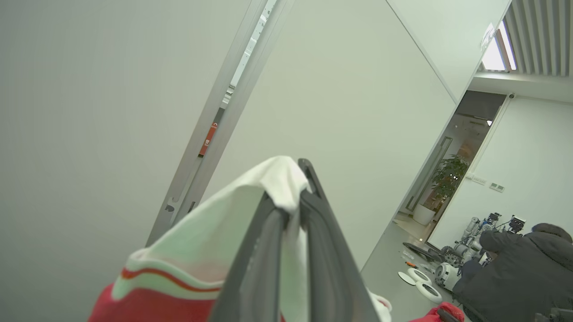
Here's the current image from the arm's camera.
1. Range to the point at <398, 55>? Roughly is fine.
699mm
2. Relative to the camera, is the point at <365, 162> farther off than the point at <246, 26>? Write 1 for yes and 0 for no.
1
3. The point at <467, 72> is how far from the camera? Roughly is fine.
913mm
4. How far away does the point at <136, 26> sit from the point where this was shot? Roughly is fine.
383mm
5. Tell me the distance between the camera and the point at <135, 161>. Roughly is fine.
456mm
